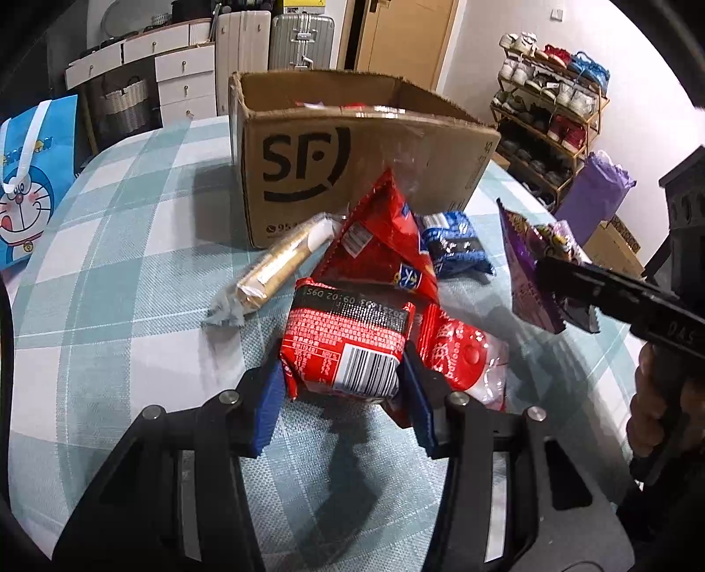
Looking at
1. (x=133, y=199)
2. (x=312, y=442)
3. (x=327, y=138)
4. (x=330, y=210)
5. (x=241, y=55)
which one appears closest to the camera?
(x=312, y=442)

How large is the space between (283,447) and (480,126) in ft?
0.81

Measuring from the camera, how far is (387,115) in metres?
0.14

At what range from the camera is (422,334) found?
14.1cm

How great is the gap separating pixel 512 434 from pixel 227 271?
181 millimetres

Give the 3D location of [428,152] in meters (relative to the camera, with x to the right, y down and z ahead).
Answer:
(0.059, -0.087, 0.169)

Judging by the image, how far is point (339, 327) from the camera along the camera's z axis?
108 mm

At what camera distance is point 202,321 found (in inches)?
5.82

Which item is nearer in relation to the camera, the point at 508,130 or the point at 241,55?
the point at 241,55

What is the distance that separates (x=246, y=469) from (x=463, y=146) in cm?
24.6

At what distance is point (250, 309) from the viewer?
10.9 centimetres

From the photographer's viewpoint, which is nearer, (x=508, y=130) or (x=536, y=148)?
(x=536, y=148)

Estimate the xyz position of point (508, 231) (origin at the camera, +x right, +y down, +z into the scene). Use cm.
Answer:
(10.0, -2.7, 14.2)

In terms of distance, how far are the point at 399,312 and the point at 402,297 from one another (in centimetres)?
4.8

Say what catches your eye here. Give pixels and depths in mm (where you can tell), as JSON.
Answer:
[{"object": "red snack pack", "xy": [348, 348], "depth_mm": 104}, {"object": "cardboard box", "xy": [353, 163], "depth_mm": 158}, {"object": "blue cartoon gift bag", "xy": [31, 185]}, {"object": "checked tabletop", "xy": [132, 264], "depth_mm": 163}]

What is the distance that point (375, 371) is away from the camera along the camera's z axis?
101mm

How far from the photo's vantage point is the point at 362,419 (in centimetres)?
12.6

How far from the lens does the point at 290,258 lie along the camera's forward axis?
12.3cm
